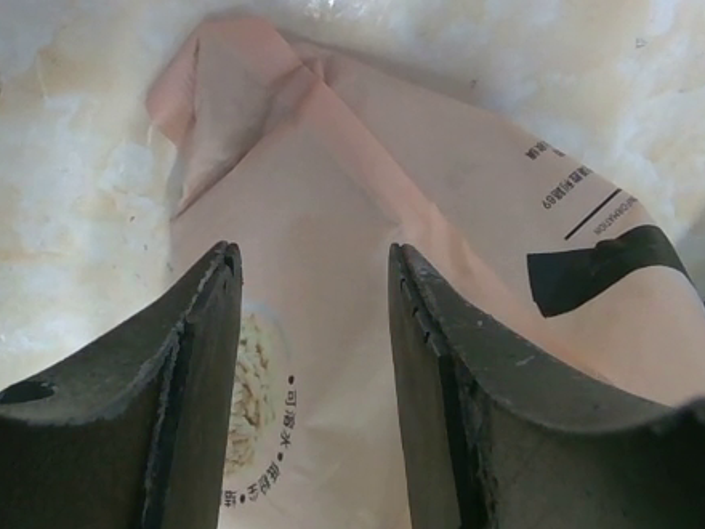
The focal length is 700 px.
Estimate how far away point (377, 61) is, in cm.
20.4
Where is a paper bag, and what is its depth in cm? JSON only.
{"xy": [343, 164], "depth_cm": 16.7}
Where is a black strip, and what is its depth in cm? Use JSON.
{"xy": [574, 276], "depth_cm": 15.9}
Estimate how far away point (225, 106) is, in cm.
18.5
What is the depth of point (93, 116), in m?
0.184
